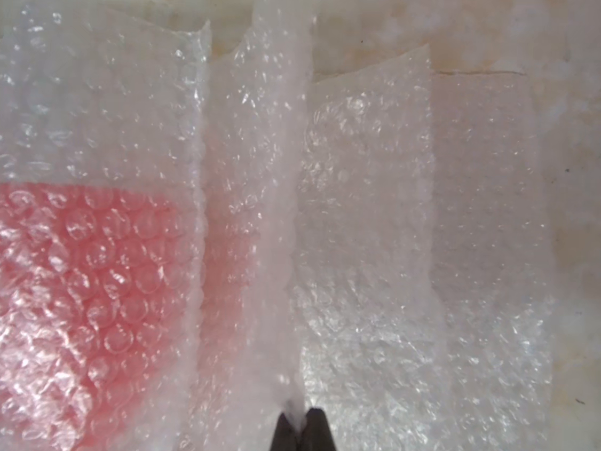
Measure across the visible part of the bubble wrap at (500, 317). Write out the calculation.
Real size ≈ 5.7 cm
Edges: (447, 319), (547, 317)
Size in pixels = √((547 − 447)² + (319 − 317)²) = 100 px
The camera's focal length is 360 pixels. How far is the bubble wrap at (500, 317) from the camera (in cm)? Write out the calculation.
Depth = focal length × real size ÷ size in pixels = 360 × 5.7 ÷ 100 = 20.5 cm
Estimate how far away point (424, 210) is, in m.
0.208
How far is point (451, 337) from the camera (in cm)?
20.2
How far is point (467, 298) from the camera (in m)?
0.205
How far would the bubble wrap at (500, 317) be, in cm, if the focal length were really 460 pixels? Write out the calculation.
Depth = focal length × real size ÷ size in pixels = 460 × 5.7 ÷ 100 = 26.2 cm
